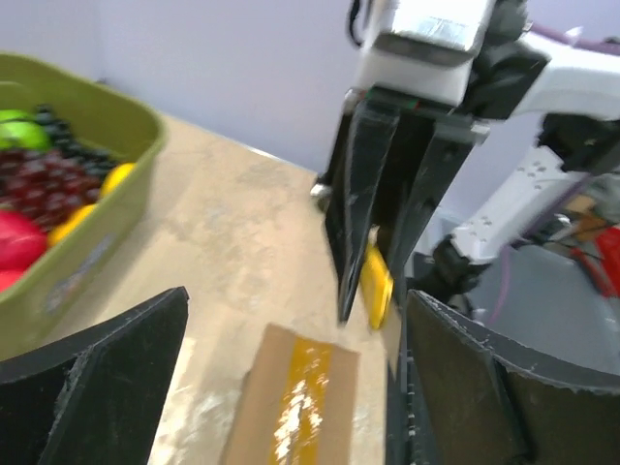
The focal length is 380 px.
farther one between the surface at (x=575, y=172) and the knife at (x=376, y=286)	The surface at (x=575, y=172)
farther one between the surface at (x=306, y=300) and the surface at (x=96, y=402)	The surface at (x=306, y=300)
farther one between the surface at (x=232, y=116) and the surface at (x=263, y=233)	The surface at (x=232, y=116)
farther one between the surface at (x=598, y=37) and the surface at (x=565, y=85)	The surface at (x=598, y=37)
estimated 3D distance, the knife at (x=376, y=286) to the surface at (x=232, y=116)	0.754 meters
